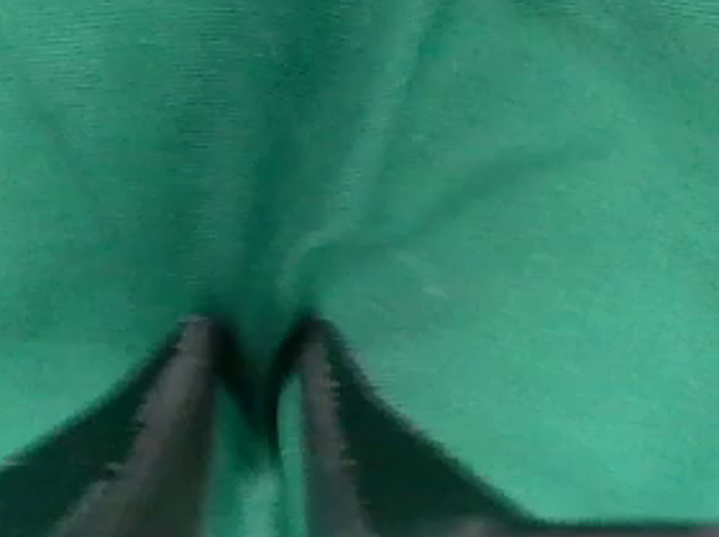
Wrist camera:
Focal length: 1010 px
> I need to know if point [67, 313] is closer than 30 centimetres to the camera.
yes
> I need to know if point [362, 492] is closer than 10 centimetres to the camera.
yes
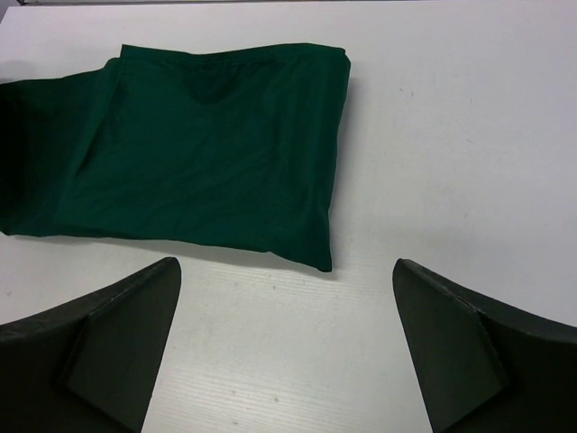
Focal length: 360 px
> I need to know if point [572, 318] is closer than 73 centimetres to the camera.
yes
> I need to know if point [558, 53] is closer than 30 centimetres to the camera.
no
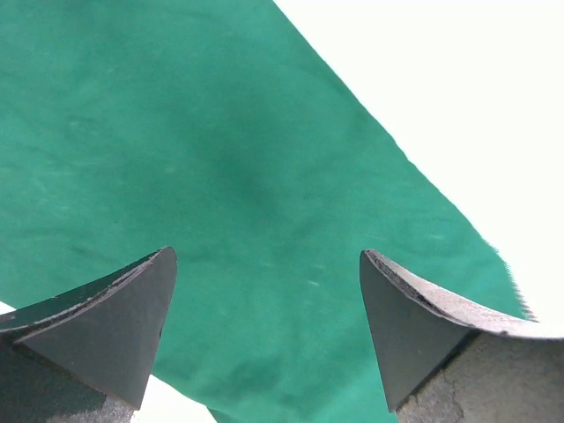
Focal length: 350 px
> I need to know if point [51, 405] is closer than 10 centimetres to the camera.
yes
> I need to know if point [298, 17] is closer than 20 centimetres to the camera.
no
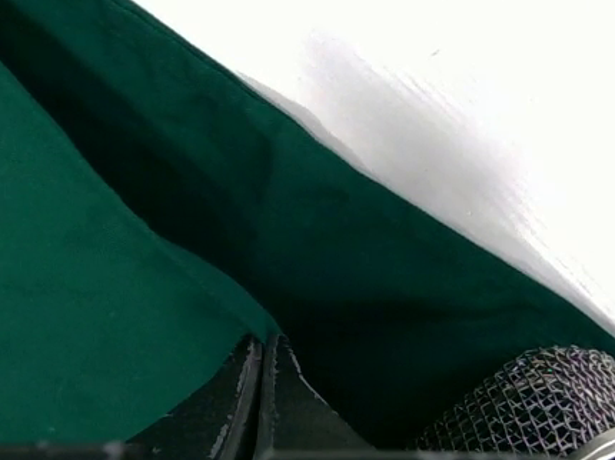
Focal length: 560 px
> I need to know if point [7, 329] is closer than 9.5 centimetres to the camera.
no
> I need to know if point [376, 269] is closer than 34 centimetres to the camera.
yes
